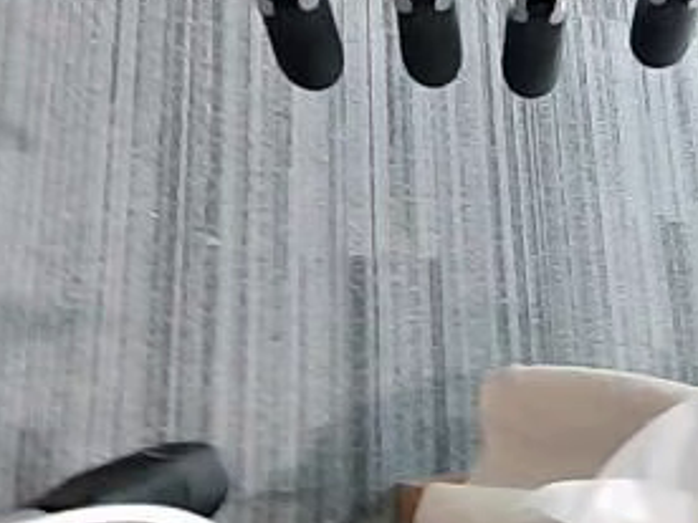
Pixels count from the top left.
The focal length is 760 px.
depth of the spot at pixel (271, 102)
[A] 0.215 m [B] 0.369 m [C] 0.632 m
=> C
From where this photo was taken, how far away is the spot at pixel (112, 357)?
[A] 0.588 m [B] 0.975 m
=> A
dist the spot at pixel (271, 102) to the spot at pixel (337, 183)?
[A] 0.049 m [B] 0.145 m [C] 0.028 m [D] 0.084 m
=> D
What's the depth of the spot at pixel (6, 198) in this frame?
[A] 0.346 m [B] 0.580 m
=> B
